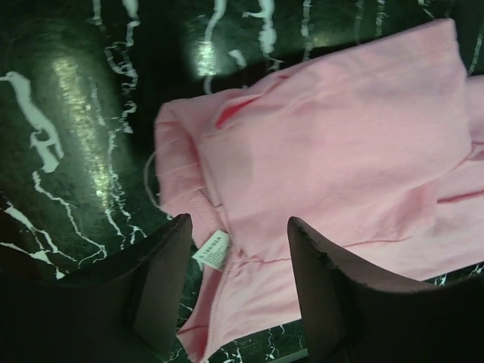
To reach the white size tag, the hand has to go left.
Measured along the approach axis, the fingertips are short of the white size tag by 0.9 inches.
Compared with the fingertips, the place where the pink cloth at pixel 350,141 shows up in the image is higher.
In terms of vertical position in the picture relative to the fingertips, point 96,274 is further down.
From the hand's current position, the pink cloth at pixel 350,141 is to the right.
